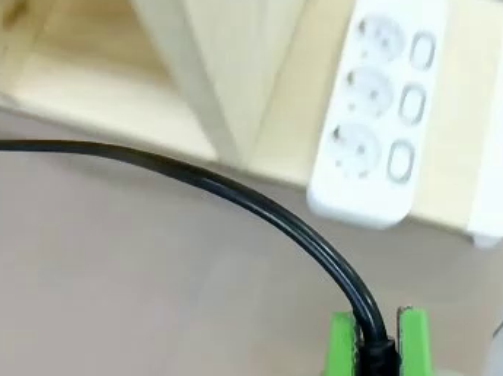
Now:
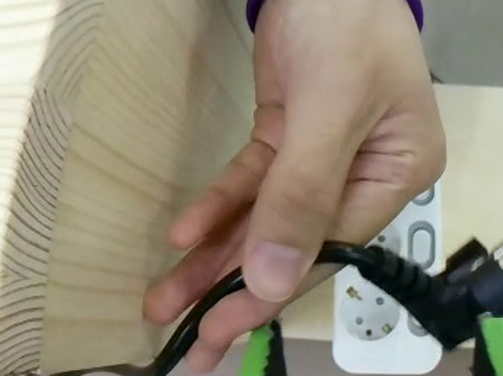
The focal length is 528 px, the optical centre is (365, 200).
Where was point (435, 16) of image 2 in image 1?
out of view
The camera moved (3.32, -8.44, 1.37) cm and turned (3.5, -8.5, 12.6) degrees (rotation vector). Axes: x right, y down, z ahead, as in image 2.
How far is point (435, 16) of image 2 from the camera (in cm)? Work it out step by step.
Same point in image 1: out of view, so can't triangulate
Estimated depth ≈ 143.6 cm
